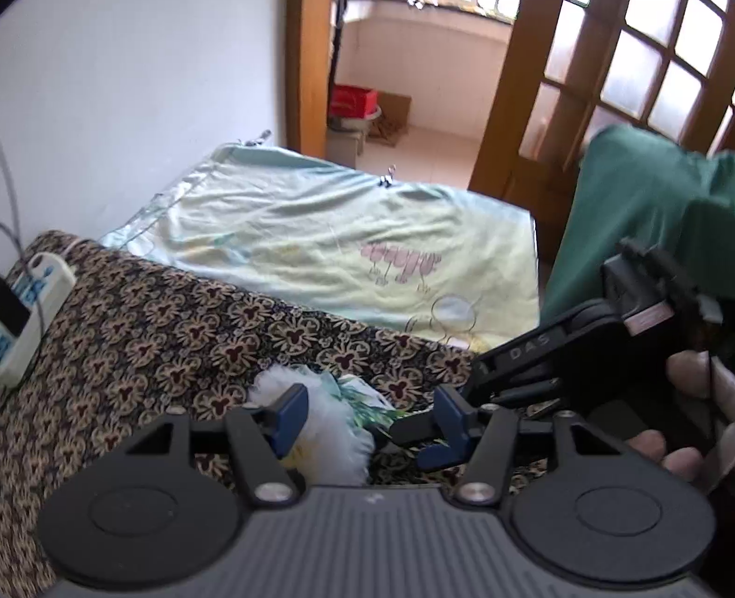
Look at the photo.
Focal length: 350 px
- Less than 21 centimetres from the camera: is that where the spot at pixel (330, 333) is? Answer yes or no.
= No.
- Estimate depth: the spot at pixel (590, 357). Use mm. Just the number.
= 135
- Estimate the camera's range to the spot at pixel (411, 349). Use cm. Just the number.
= 30.5
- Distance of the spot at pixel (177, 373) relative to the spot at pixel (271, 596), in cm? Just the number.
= 28.2
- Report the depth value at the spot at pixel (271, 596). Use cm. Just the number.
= 3.4
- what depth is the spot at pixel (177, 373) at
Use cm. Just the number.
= 26.9
